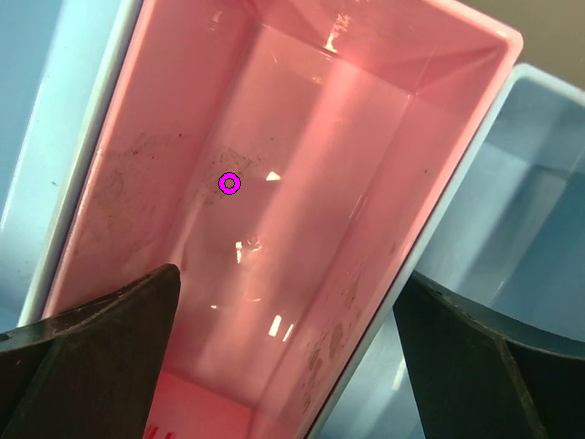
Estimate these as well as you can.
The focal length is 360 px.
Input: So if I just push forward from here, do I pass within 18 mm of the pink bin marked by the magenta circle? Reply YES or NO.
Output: NO
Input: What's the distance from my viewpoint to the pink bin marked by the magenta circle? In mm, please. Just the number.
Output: 154
